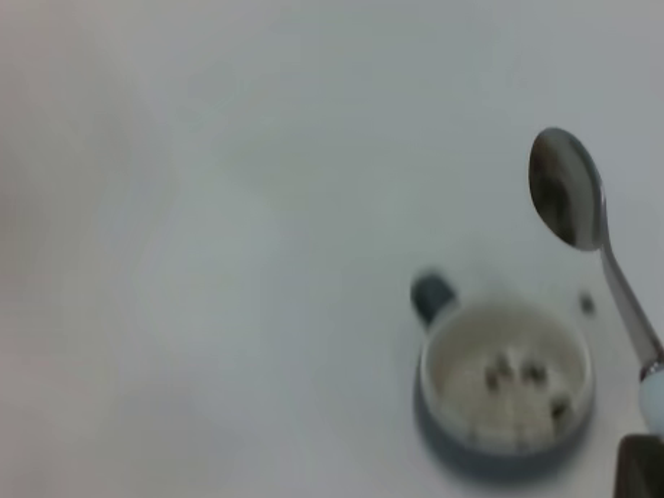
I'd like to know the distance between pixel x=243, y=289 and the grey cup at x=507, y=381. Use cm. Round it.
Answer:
19 centimeters
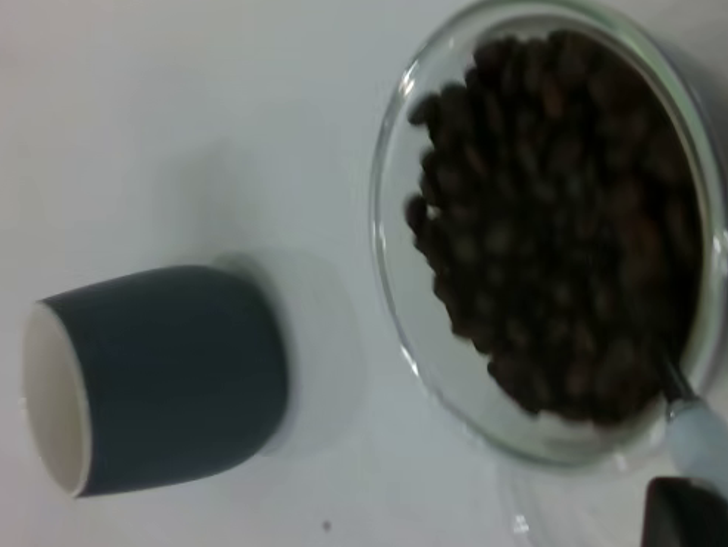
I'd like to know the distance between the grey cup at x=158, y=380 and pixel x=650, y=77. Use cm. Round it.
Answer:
24 centimeters
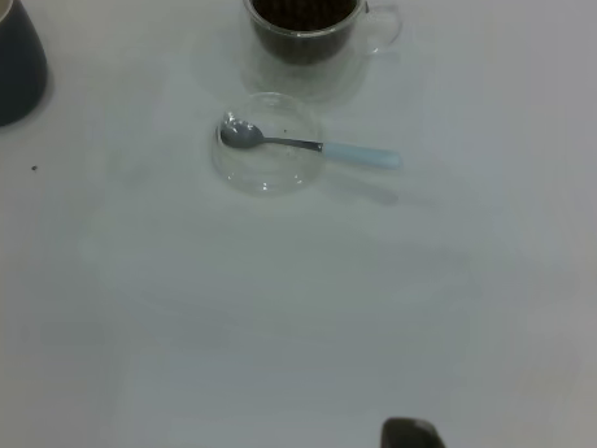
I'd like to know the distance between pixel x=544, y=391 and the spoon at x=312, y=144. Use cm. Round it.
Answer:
23 centimeters
